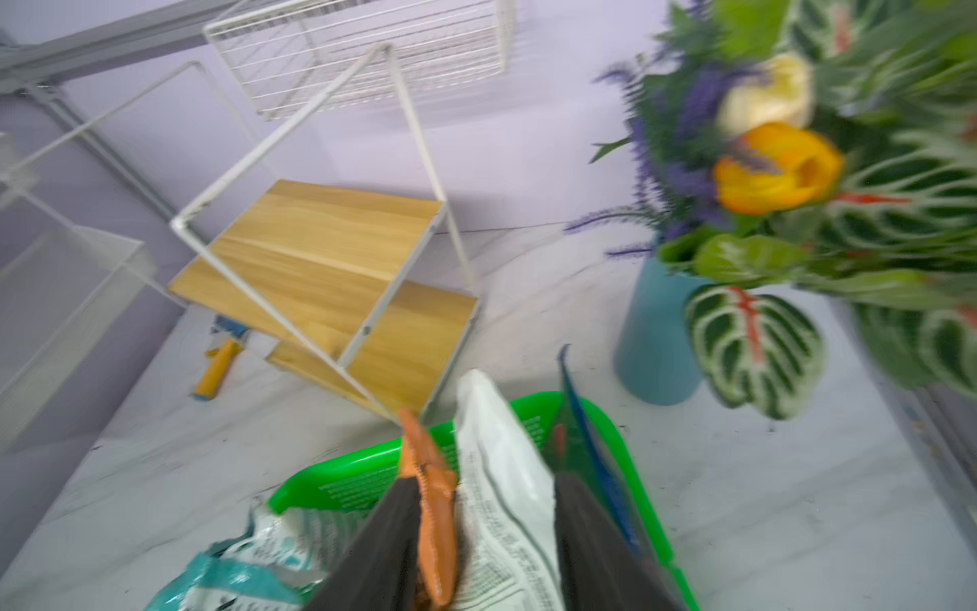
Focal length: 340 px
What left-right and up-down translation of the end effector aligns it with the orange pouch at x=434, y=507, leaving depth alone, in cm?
left: 3.9cm, down: 16.8cm
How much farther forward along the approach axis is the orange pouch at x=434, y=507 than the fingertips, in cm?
10.8cm
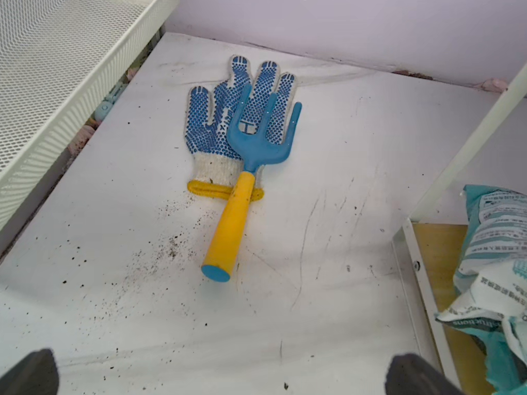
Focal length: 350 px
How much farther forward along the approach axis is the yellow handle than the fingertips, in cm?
20.1cm
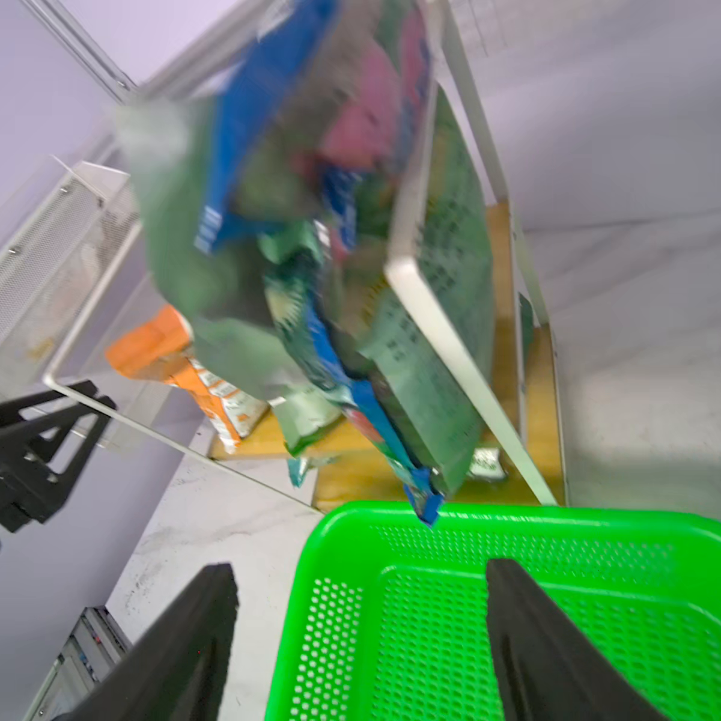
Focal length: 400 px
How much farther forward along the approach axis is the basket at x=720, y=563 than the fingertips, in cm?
11.5cm
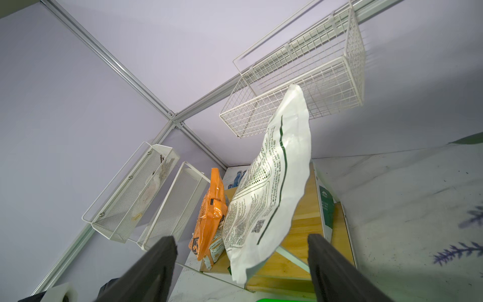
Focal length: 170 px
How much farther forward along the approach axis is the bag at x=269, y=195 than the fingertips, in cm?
7.4cm
